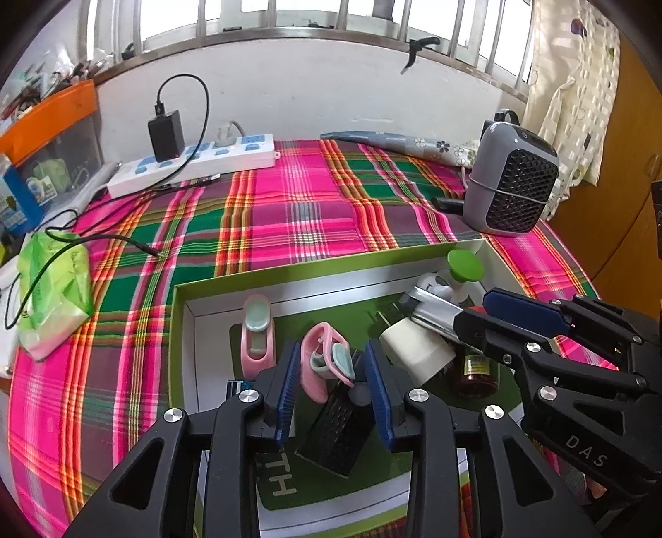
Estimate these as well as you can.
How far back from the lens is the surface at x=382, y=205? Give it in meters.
Around 0.249 meters
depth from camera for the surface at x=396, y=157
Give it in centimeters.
Around 36.8 centimeters
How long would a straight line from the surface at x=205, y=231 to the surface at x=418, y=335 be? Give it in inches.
Around 7.8 inches
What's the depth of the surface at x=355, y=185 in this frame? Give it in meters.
Around 0.291 meters
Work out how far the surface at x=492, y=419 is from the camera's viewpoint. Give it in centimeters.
Around 6.0 centimeters
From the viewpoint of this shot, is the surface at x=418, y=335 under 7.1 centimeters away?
No
